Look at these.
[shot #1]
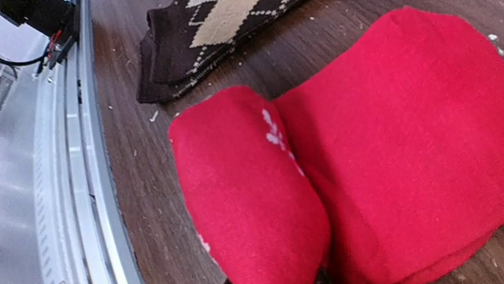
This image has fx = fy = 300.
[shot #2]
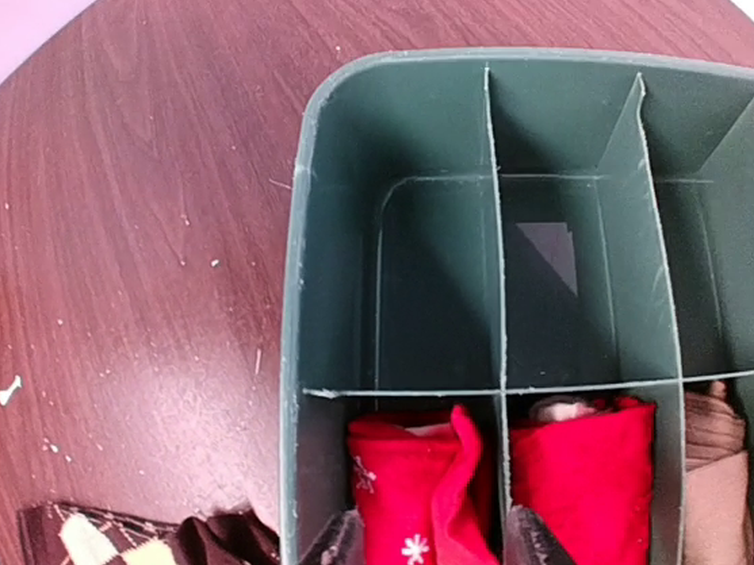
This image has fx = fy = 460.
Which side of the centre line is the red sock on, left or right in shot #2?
right

